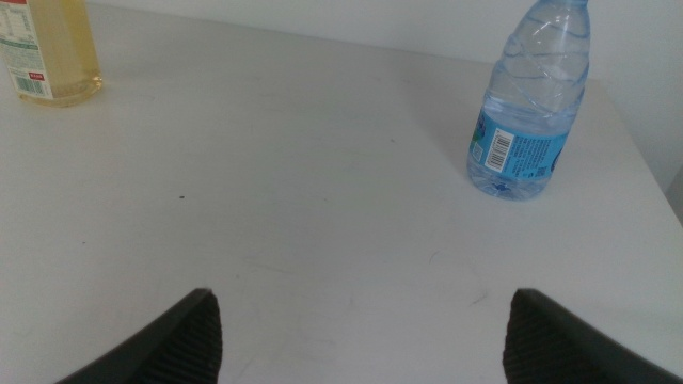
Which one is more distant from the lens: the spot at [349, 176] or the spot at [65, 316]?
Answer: The spot at [349, 176]
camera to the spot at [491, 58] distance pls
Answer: 23.3 inches
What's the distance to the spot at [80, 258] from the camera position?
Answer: 11.6 inches
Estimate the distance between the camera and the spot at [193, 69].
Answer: 19.9 inches
